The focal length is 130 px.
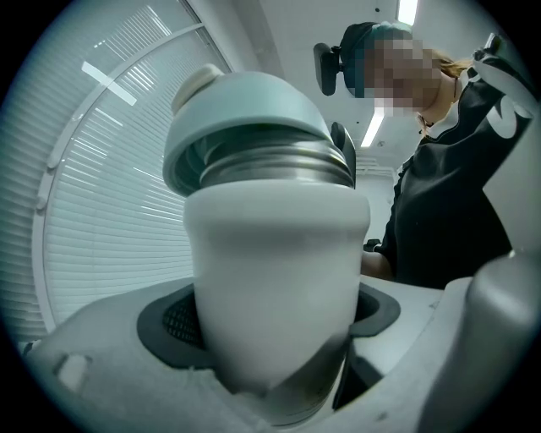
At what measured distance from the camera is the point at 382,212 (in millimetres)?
2733

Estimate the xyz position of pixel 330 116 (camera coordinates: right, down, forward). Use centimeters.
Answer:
(114.1, -195.2, 198.8)

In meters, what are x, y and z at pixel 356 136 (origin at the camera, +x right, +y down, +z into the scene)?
(1.954, -1.839, 2.347)

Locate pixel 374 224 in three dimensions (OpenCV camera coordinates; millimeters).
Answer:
(2616, 218, 2749)

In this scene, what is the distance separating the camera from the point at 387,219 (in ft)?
8.79

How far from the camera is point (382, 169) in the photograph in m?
2.48

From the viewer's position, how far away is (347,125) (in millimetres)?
2119

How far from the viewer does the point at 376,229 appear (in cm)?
271.7

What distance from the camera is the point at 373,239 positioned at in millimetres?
2598

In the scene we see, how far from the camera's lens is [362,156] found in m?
2.63

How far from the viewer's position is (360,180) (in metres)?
2.99

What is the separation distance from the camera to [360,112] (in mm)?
1726
